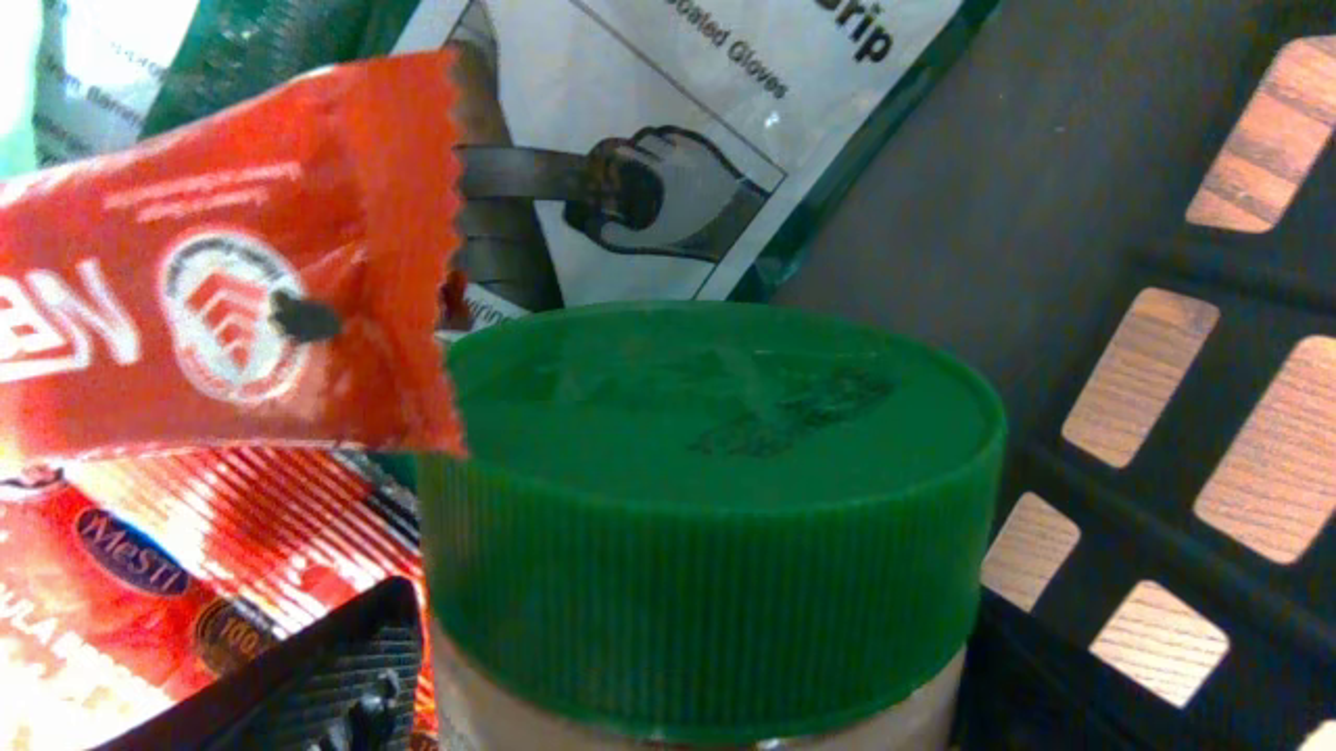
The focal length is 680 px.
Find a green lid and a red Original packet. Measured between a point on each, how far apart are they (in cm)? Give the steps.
Green lid: pixel (706, 520), depth ≈ 5.5 cm
Red Original packet: pixel (224, 257), depth ≈ 5.4 cm
Difference in the image plane ≈ 4.4 cm
Depth difference = 5.5 - 5.4 = 0.1 cm
Total distance = sqrt(difference in the image plane^2 + depth difference^2) = sqrt(4.4^2 + 0.1^2) = 4.4 cm
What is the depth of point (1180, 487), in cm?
8.9
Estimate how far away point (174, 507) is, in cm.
9.0
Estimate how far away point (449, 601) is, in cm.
6.8
